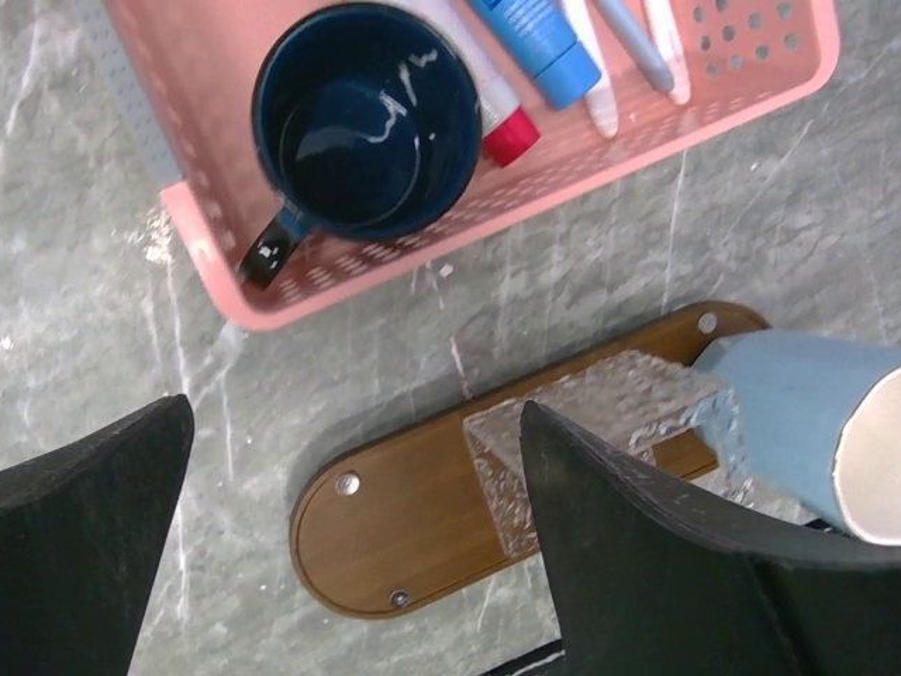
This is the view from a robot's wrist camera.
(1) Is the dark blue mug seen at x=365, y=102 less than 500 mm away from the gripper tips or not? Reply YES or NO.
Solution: YES
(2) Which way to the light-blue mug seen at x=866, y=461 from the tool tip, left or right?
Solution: I'm going with right.
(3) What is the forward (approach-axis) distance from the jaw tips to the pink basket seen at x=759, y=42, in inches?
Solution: 8.6 in forward.
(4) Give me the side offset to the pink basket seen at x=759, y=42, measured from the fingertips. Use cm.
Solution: Approximately 18.9 cm right.
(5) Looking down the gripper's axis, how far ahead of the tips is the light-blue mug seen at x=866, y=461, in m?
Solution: 0.057 m or so.
